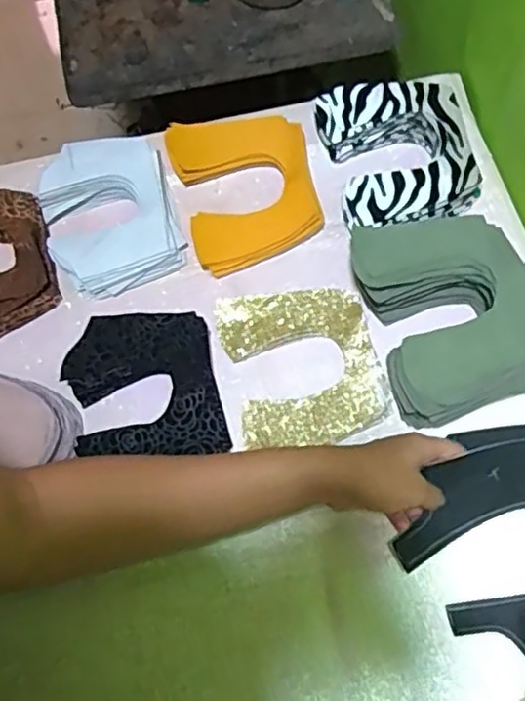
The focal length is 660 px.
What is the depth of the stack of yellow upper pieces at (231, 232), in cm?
65.0
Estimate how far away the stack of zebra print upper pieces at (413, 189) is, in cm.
64.1
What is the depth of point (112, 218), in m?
0.625
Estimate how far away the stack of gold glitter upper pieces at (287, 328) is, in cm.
59.1
